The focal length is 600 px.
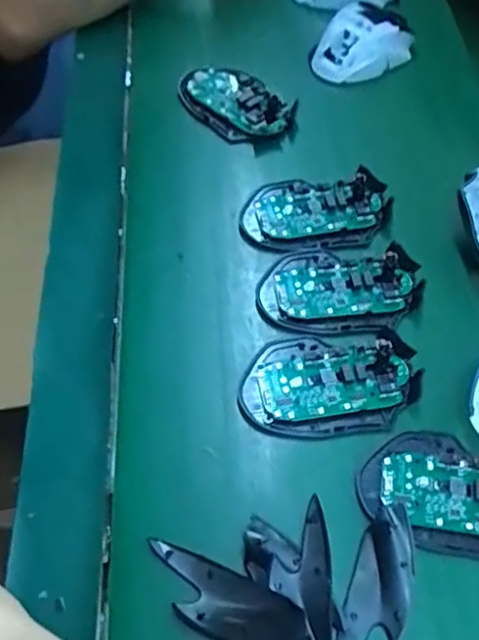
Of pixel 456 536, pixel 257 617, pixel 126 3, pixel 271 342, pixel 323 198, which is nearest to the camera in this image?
pixel 257 617

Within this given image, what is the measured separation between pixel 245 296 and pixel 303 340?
2.37 inches

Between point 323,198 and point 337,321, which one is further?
point 323,198

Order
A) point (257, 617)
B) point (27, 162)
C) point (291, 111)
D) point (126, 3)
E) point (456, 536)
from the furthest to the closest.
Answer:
1. point (27, 162)
2. point (126, 3)
3. point (291, 111)
4. point (456, 536)
5. point (257, 617)

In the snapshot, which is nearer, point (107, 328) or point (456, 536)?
point (456, 536)

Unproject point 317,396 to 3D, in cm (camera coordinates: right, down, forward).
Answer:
(5.0, 5.0, 37.9)

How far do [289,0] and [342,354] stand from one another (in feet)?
1.48

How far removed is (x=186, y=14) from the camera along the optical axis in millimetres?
674

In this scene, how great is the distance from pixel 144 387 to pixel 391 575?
204 mm

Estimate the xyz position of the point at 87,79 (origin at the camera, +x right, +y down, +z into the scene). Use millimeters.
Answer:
(-139, -218, 604)

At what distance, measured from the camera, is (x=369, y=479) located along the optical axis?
348 mm

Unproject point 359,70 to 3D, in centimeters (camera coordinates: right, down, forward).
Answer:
(11.1, -22.3, 58.0)

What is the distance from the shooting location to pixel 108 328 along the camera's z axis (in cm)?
42.4

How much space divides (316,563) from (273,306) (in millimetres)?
184

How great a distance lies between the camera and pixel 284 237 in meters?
0.47

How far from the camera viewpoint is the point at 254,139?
0.53 metres

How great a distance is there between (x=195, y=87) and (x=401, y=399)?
34.7 cm

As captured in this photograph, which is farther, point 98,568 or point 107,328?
point 107,328

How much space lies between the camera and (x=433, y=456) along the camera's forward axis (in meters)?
0.35

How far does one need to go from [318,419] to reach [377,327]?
83mm

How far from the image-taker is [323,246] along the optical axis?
459 mm

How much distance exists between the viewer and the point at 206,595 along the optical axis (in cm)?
30.8

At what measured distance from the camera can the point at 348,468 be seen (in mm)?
354
